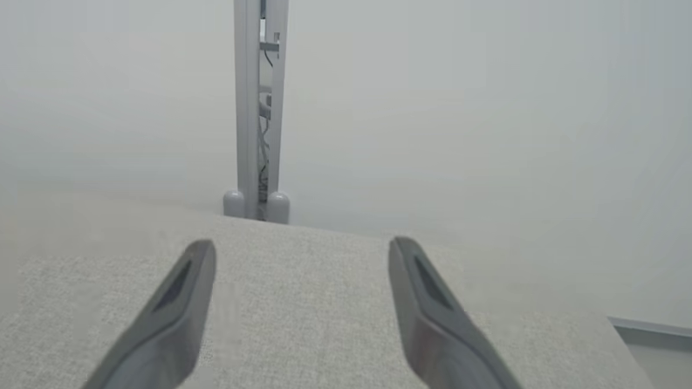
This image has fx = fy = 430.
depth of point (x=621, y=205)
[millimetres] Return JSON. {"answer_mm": 720}
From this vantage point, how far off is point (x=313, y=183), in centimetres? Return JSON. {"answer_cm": 73.0}
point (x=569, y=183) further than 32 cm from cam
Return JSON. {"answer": true}
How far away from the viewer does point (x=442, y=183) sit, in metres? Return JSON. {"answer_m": 0.718}
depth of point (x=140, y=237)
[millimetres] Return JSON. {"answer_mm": 375}
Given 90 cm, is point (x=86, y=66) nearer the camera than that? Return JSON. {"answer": true}
